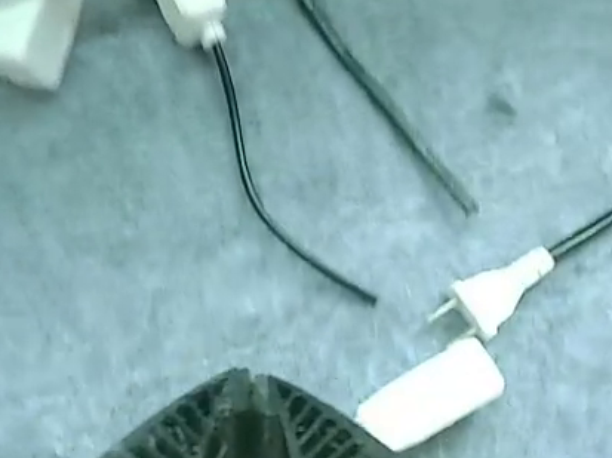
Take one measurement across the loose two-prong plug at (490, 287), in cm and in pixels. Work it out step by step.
Physical size ~ 1.9 cm
Edges: (476, 274), (515, 309)
Apparent size = sqrt((515 - 476)**2 + (309 - 274)**2) = 52 px
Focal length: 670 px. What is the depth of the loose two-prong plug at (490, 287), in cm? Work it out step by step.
Distance from the camera = focal length * physical size / apparent size = 670 * 1.9 / 52 = 24.5 cm
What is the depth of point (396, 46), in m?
0.272
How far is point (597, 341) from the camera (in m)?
0.247
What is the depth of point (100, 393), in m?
0.255
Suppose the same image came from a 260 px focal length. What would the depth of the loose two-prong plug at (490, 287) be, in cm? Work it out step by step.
Distance from the camera = focal length * physical size / apparent size = 260 * 1.9 / 52 = 9.5 cm
